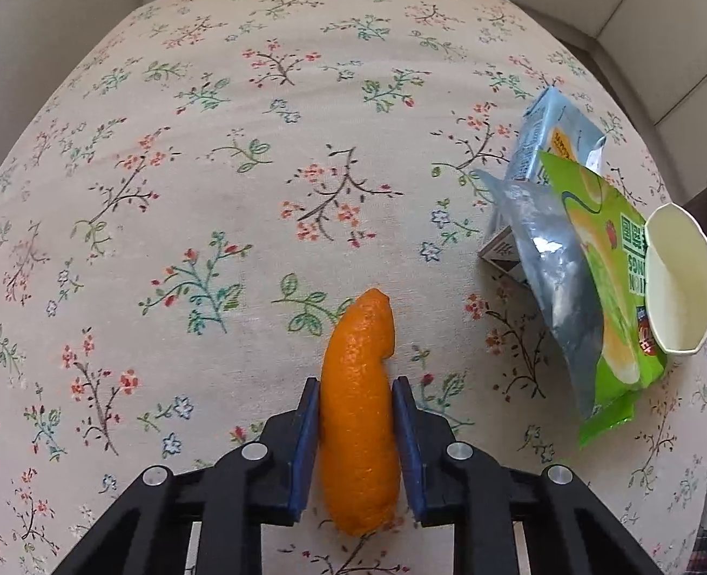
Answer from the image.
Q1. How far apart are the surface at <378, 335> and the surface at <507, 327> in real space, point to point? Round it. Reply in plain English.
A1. approx 7 centimeters

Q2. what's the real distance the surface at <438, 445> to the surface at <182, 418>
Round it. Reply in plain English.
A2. Close to 11 centimeters.

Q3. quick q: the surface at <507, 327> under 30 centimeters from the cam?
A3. Yep

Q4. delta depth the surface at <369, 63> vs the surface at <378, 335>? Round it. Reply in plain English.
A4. Roughly 6 centimeters.

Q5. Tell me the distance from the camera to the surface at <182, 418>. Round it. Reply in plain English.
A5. The depth is 12 centimeters.

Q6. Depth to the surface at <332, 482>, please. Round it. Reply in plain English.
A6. 10 centimeters, roughly.

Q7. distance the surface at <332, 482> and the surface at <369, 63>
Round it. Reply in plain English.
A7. About 23 centimeters.

